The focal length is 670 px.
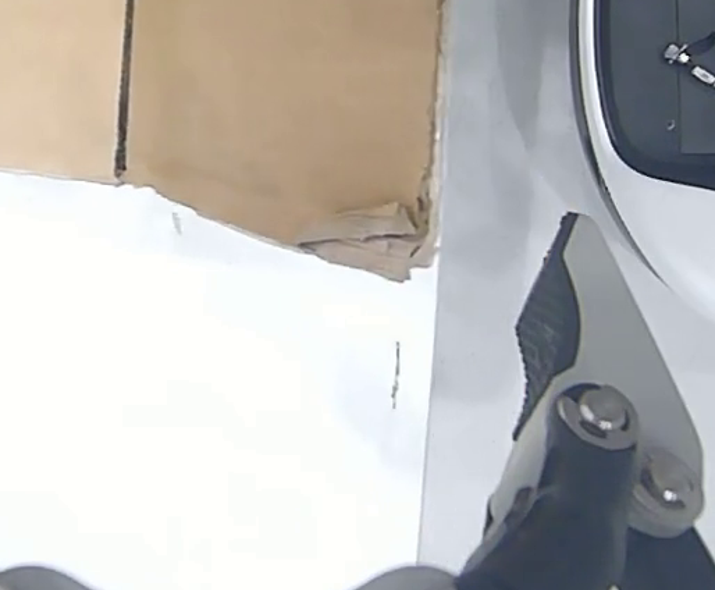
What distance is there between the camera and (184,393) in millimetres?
404

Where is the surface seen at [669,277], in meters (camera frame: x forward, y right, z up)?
(0.643, 0.273, 0.018)

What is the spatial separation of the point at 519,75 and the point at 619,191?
0.279m

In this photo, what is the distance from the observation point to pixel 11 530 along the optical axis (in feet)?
1.511

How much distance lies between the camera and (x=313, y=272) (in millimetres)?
369

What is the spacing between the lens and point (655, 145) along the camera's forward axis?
658mm

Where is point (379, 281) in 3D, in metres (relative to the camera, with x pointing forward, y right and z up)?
(0.363, 0.011, 0.007)

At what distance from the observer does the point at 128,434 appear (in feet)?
1.377

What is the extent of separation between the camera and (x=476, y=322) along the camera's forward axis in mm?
944

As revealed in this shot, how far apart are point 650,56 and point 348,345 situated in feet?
1.495

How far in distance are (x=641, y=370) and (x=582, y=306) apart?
12 millimetres

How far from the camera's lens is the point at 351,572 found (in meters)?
0.408

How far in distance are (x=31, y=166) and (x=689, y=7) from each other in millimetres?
628

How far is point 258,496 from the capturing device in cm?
40.9

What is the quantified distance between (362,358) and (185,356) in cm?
10.6

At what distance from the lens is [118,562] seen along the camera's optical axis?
44.5 cm

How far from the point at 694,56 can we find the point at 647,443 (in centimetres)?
64.5

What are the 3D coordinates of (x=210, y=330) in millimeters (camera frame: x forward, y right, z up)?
(390, -85, -21)
